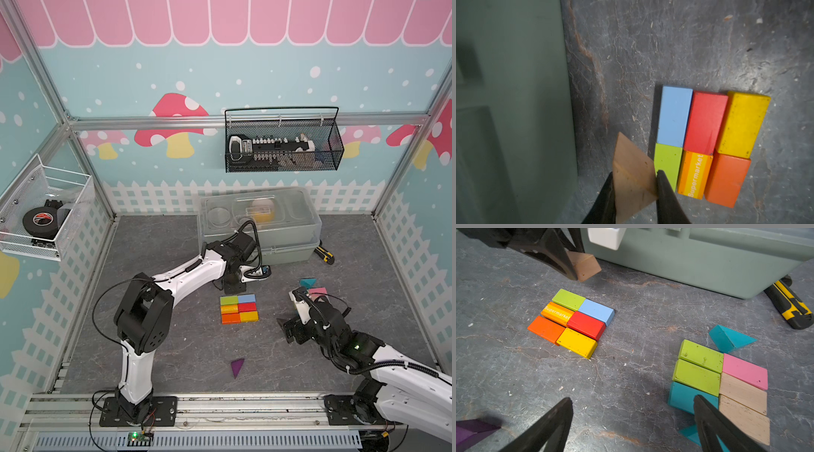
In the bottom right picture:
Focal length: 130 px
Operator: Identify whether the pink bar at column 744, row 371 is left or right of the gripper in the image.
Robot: right
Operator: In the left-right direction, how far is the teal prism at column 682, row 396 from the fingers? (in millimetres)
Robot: right: 67 mm
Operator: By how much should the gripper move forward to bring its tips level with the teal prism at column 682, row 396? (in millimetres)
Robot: roughly 55 mm
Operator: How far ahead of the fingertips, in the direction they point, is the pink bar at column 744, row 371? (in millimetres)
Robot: roughly 79 mm
